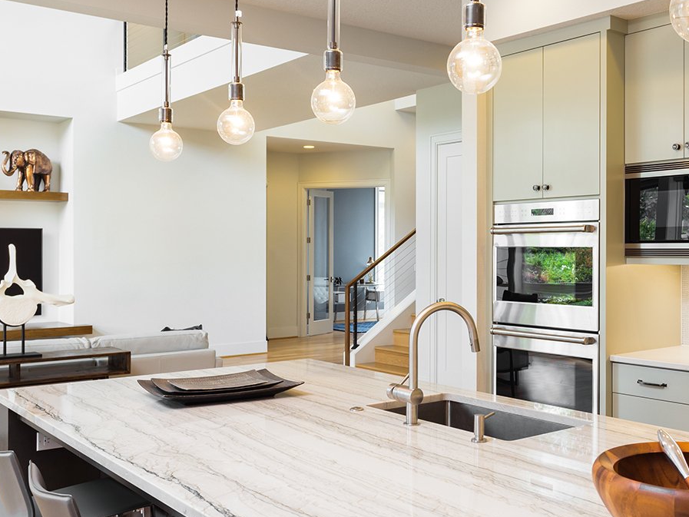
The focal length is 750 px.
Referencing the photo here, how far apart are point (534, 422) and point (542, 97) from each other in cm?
229

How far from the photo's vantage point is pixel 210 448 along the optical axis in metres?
1.88

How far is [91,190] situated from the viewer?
862 centimetres

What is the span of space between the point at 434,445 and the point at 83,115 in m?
7.65

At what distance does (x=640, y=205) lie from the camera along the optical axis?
12.1ft

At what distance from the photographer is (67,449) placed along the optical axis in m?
2.76

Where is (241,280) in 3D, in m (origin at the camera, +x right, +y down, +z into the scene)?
(-1.31, 0.28, 9.83)

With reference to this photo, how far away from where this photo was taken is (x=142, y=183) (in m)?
9.02

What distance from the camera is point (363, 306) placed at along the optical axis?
12448 mm

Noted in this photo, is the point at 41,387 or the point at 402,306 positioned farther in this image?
the point at 402,306

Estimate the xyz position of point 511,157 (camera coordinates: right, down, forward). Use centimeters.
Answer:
(93, -57, 415)

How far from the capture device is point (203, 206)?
952cm

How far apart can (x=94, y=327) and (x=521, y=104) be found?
241 inches

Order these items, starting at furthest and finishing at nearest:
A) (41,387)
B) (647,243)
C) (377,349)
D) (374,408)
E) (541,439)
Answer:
(377,349), (647,243), (41,387), (374,408), (541,439)

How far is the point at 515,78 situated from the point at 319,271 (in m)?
7.97

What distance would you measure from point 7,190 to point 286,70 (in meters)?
3.96

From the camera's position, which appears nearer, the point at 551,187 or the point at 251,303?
the point at 551,187

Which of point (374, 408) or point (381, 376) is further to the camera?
point (381, 376)

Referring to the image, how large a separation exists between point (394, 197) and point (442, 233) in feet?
13.0

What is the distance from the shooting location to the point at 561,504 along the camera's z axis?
1.38m

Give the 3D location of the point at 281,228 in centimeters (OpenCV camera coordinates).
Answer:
(-94, -45, 1148)

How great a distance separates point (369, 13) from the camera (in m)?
4.98

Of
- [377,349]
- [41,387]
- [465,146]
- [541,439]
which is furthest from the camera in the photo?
[377,349]
